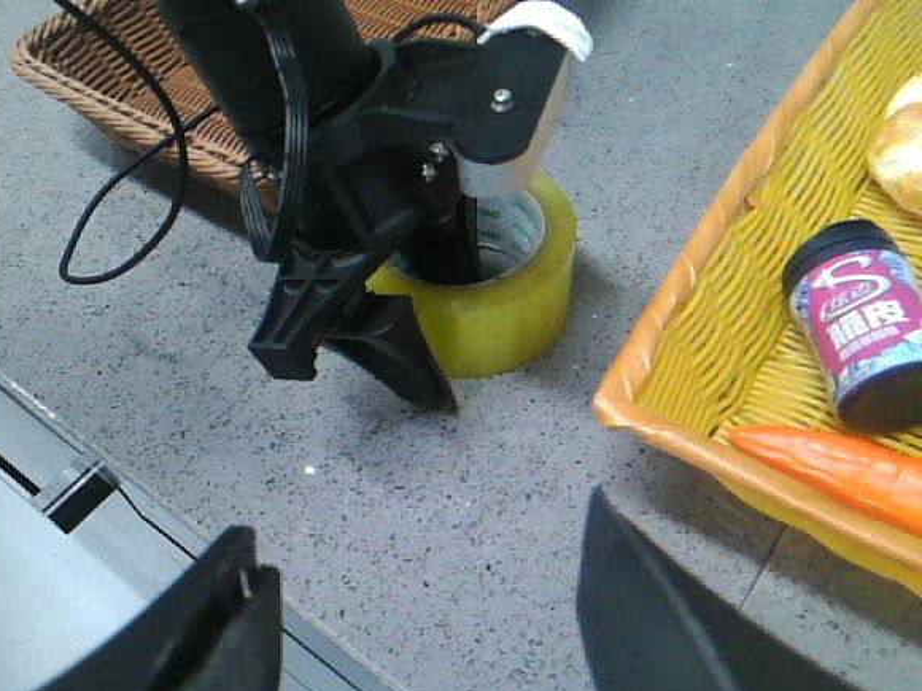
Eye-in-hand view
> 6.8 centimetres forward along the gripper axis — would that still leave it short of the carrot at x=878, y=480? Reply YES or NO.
YES.
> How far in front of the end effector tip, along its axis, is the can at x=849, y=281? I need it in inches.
8.5 inches.
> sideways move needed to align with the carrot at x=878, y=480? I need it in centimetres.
Right by 16.4 centimetres.
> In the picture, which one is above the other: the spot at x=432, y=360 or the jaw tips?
The spot at x=432, y=360.
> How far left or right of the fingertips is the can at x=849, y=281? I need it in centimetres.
Right by 17.5 centimetres.
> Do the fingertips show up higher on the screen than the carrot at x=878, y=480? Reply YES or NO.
NO.
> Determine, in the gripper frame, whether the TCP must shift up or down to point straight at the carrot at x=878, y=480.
Down.
